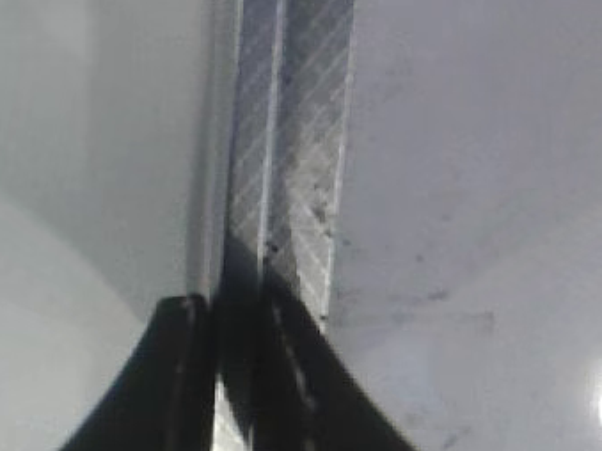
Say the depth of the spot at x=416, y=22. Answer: 12.5 centimetres.
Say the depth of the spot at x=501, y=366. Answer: 15.3 centimetres.
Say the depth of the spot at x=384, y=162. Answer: 13.3 centimetres.
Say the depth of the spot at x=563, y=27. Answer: 13.1 centimetres.
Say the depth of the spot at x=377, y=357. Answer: 14.6 centimetres.
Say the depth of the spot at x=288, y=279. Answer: 13.7 centimetres.
